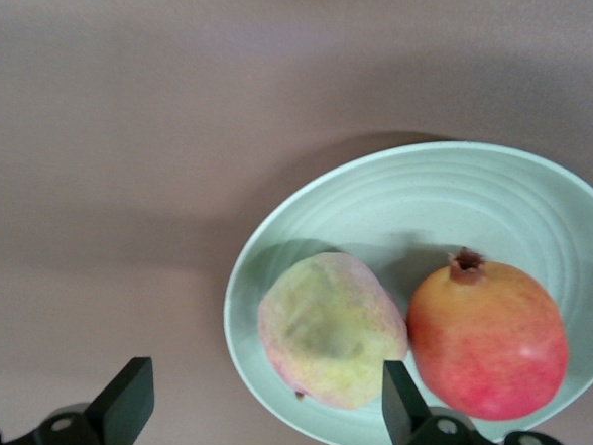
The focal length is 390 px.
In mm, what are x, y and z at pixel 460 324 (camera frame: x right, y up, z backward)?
(77, -48, -182)

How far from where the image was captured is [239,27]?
18.1 centimetres

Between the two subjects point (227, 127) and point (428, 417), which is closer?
point (428, 417)

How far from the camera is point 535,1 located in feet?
0.560

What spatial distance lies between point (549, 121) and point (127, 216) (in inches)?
9.10

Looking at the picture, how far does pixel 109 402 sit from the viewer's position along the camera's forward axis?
117mm

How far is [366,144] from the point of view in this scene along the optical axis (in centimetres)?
20.2

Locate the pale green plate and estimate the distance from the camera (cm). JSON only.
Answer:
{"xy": [426, 200], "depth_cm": 21.0}

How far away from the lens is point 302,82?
0.623 ft

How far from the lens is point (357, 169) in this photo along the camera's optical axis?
0.184m

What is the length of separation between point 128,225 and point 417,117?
17.2cm

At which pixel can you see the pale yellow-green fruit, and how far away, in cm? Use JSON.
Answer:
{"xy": [332, 329], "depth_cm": 17.9}

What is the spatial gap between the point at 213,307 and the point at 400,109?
0.539ft

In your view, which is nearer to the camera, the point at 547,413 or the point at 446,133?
the point at 446,133

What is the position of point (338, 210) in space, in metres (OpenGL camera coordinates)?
(0.023, 0.007, -0.214)

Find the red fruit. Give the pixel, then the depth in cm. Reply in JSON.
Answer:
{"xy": [489, 338], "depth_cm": 17.5}

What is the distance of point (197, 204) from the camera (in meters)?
0.221

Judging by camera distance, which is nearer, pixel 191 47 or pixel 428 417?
pixel 428 417

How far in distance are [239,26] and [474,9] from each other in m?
0.106

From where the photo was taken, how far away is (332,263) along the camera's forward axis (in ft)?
0.657
